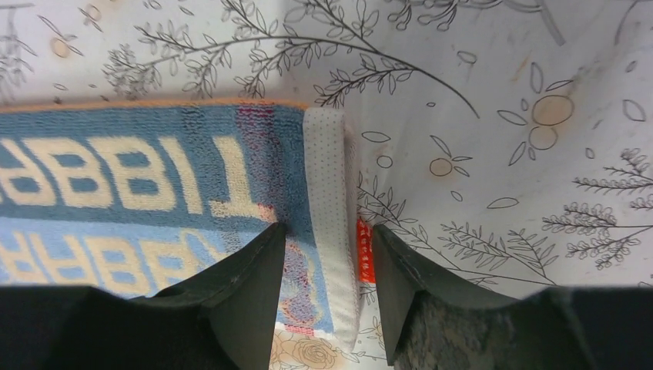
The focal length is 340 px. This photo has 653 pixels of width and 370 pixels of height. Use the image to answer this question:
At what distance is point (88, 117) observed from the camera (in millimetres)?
150

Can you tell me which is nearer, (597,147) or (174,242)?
(597,147)

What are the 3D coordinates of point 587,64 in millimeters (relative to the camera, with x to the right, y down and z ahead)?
(85, -41, 108)

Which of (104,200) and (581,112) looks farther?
(104,200)

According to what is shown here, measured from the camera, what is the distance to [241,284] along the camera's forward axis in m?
0.081

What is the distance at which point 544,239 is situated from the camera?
0.138m

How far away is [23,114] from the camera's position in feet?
0.519

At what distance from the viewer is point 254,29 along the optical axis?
12.8 cm

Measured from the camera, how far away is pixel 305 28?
12.4cm

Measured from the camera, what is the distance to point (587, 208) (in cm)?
12.9

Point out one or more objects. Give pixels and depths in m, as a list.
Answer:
- white hem (329,216): 0.141 m

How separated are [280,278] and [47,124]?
0.135m

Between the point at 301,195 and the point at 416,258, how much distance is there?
60mm

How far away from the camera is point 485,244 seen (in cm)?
14.6

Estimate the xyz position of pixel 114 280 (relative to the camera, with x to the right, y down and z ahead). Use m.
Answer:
(-0.134, 0.056, 0.205)

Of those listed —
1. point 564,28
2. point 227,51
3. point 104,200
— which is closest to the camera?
point 564,28

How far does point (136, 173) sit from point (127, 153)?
0.010 m

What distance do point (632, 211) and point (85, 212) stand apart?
255 mm
